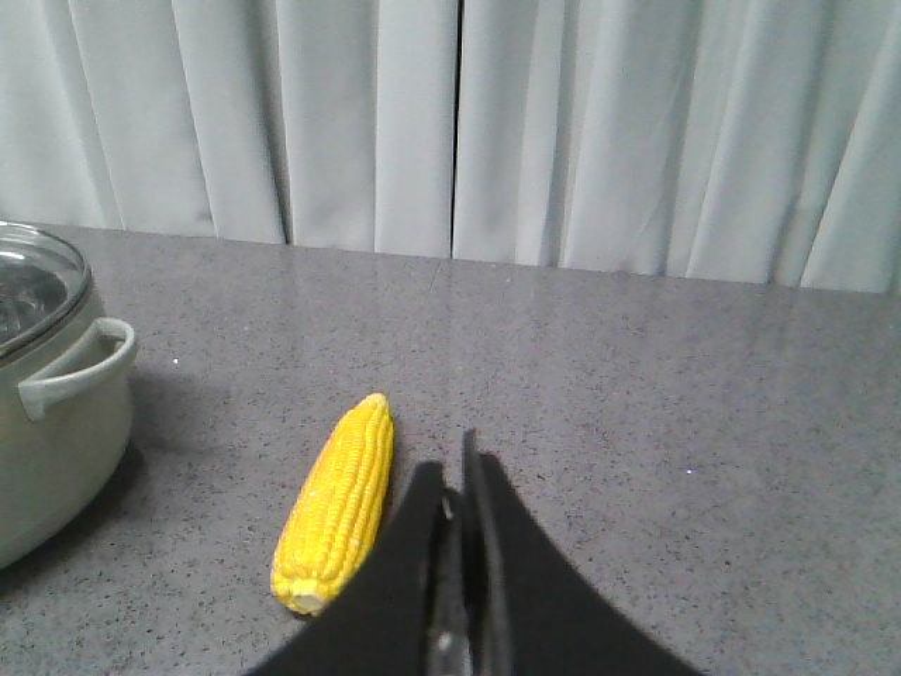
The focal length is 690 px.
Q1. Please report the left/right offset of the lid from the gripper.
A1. 10.6 in to the left

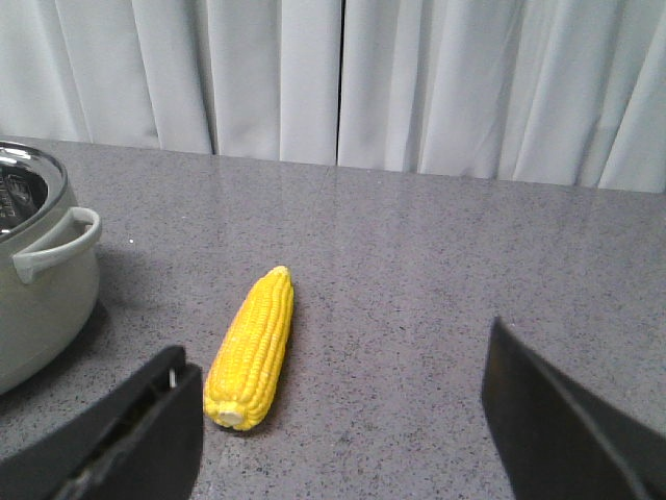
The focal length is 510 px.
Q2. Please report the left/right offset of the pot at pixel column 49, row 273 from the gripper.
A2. 8.4 in to the left

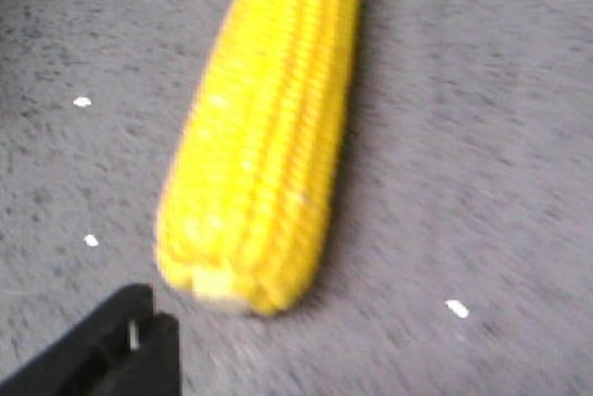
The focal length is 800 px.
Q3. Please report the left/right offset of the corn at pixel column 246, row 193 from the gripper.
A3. 1.7 in to the left

